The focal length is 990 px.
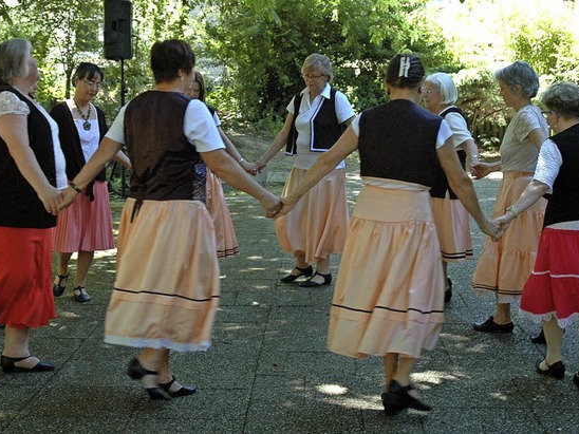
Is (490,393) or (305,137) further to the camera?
(305,137)

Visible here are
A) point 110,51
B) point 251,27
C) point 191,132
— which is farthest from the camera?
point 251,27

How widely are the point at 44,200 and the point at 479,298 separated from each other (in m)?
3.78

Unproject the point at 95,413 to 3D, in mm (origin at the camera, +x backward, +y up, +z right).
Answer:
(-4997, -990, -977)

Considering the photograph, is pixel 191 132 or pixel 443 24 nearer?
pixel 191 132

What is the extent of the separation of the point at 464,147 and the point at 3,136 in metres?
3.19

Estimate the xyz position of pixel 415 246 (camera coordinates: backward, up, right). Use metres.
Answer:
(-4.87, -0.15, 0.62)

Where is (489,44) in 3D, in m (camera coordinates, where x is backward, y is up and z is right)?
(-23.37, 4.06, 4.72)

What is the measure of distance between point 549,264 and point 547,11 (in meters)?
17.6

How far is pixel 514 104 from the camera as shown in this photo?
6.23 m

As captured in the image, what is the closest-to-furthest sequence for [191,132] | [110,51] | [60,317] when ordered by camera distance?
[191,132] → [60,317] → [110,51]

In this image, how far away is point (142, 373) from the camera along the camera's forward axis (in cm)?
502

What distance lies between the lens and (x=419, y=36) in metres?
23.9

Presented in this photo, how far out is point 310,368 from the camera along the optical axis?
5844 mm

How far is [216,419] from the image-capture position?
4895 millimetres

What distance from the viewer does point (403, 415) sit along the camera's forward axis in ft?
16.3

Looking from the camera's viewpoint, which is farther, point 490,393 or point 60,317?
point 60,317

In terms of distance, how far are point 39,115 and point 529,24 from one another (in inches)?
710

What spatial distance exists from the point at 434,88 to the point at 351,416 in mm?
2919

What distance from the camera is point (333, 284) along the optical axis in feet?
27.8

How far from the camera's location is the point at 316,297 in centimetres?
794

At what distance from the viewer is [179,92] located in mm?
4977

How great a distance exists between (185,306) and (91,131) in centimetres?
317
